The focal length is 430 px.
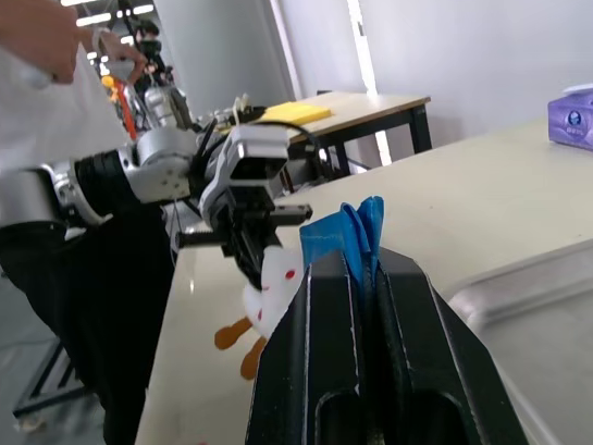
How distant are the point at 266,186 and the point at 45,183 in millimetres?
207

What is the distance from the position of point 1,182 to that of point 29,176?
0.071ft

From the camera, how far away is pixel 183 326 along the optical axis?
413 millimetres

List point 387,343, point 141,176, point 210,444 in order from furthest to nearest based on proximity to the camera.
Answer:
1. point 141,176
2. point 210,444
3. point 387,343

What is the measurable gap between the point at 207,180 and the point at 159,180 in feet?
0.149

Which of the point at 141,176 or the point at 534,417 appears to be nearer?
the point at 534,417

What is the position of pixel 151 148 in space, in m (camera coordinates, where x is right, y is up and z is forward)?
(-0.128, 0.065, 0.382)

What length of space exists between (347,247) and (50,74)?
0.468 m

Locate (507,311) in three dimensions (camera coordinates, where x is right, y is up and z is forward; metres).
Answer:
(0.156, -0.066, 0.304)

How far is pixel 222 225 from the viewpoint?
35.6 centimetres

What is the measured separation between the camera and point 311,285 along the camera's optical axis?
0.240ft

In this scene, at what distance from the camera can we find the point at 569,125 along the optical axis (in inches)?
22.88

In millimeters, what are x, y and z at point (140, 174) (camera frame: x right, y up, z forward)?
(-141, 43, 391)

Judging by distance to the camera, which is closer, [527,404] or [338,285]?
[338,285]

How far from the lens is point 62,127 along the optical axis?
0.694 metres

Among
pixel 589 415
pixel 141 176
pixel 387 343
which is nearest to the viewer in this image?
pixel 387 343

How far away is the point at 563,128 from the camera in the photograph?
0.596 metres

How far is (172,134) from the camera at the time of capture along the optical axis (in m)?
0.389

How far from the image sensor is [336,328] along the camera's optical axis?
0.065 m

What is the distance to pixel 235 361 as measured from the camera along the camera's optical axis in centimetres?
34.6

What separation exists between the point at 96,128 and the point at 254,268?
55.8 cm

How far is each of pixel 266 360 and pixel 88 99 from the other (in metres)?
0.802
